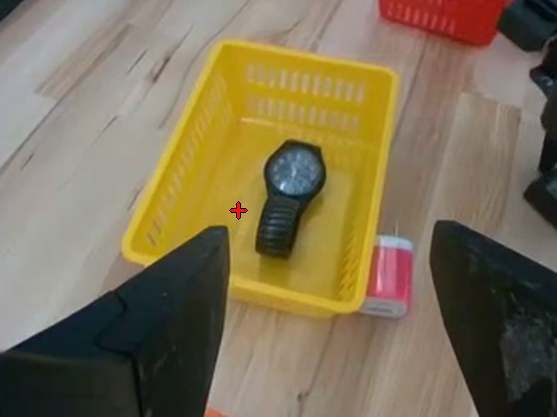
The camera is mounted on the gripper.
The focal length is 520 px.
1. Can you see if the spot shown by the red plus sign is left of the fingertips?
yes
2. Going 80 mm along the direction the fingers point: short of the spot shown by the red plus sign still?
yes
